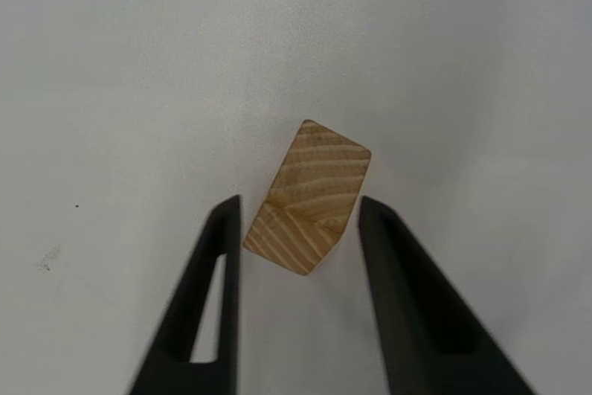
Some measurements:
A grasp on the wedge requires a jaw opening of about 0.025 m.
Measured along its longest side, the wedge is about 0.047 m.
